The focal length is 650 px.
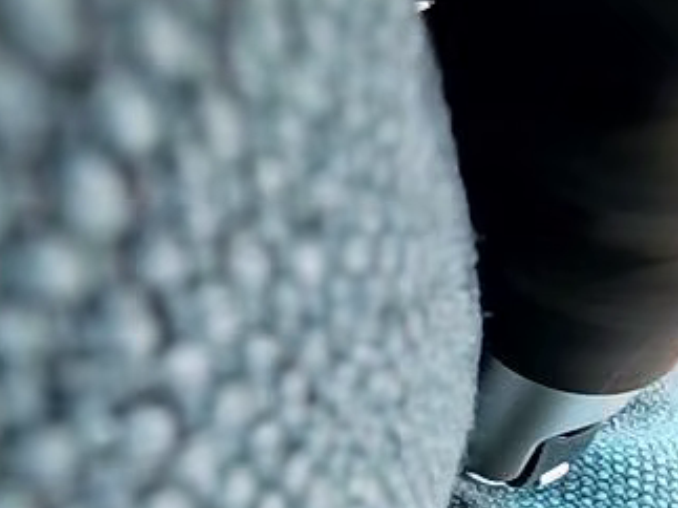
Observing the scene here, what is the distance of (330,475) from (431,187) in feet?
0.096

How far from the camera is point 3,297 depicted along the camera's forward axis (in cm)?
4.1

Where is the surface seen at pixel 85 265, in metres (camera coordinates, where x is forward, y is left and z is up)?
(0.043, 0.017, -0.001)

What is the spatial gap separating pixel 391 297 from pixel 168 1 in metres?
0.031

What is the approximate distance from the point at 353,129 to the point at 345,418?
25 millimetres

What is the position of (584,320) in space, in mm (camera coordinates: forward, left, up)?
(77, -28, -8)

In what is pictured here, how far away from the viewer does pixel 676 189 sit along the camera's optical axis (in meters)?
0.066

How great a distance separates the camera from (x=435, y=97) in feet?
0.214

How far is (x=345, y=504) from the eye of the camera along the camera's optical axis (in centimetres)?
5.9

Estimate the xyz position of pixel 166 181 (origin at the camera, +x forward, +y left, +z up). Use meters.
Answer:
(0.045, 0.012, 0.005)

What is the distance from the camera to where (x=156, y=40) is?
0.044m

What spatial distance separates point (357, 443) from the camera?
60 mm

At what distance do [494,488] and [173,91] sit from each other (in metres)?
0.074

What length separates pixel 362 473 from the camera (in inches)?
2.38

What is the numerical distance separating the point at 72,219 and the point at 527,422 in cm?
6.3

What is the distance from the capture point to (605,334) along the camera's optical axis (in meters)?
0.078

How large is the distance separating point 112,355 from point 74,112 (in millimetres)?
16

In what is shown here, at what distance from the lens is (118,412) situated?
4.4cm
